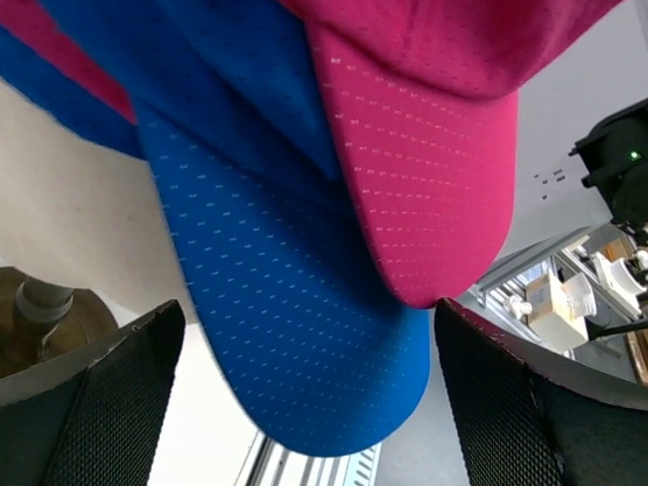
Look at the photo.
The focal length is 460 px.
Q: Depth reading at the spot at (384,238)? In m, please. No need to be exact. Leave out the unit.
A: 0.12
Q: How far from the spot at (27,410) is the spot at (384,238)? In m, please. No need to be exact. Leave out the unit.
A: 0.08
Q: What distance is the spot at (474,65) from the camera at? In m, please. No need to be exact. Leave out the unit.
A: 0.11
Q: What's the range from the camera to the spot at (325,371)? In m, please. No need to be exact. Leave out the unit.
A: 0.14
Q: Please report the distance between the lens and the spot at (288,36). In m, please. No need to be exact. Leave out the unit.
A: 0.08
Q: Which is the far one, the spot at (291,414) or the spot at (27,410)?
A: spot at (291,414)
Q: Report the depth value at the spot at (60,29). In m, please. No need to be exact. Leave out the unit.
A: 0.08
Q: Let me check the distance from the spot at (291,414) to the spot at (60,29). In m, please. No need to be exact. Leave out the unit.
A: 0.11
